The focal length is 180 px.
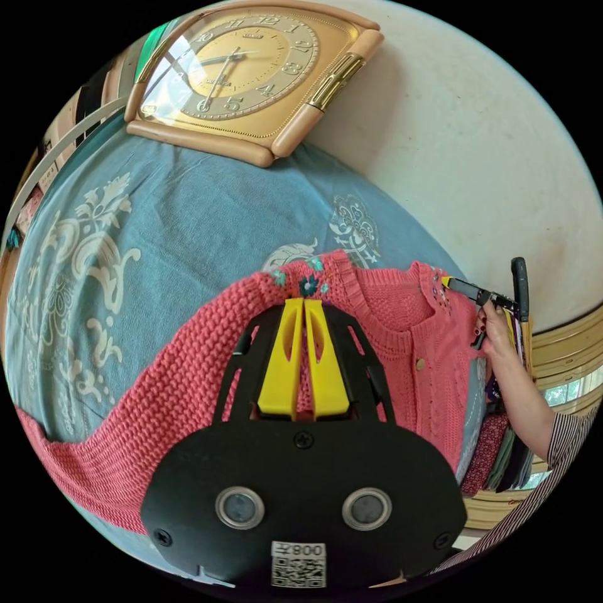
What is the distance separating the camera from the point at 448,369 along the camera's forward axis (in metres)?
0.295

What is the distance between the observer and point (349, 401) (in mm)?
65

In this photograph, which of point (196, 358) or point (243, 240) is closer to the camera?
point (196, 358)

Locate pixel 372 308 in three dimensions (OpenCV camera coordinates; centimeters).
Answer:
(10.1, 0.1, 25.1)

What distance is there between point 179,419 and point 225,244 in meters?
0.188

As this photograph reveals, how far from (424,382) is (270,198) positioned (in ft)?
1.316

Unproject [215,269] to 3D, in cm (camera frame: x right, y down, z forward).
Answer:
(-9.8, -4.2, 17.8)

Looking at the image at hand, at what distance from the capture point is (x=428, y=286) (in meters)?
0.317

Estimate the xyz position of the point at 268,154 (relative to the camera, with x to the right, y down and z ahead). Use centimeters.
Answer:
(-5.6, -23.8, 21.1)

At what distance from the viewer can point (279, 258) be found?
21.2 cm

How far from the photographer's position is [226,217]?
7.66 inches

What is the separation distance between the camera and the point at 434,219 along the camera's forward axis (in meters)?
0.384

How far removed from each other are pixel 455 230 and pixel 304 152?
475mm

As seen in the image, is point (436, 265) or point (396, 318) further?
point (436, 265)

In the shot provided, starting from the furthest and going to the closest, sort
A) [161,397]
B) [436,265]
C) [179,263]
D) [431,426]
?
[436,265] → [431,426] → [179,263] → [161,397]

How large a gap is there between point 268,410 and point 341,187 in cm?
37.4

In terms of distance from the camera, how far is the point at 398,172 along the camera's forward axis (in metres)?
0.309

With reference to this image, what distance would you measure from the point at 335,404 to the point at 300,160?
0.387m

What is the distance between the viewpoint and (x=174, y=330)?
0.480 feet

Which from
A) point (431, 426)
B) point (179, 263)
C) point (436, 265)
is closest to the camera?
point (179, 263)

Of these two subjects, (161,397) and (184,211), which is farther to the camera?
(184,211)

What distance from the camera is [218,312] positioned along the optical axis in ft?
0.467

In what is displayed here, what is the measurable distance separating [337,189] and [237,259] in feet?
0.797
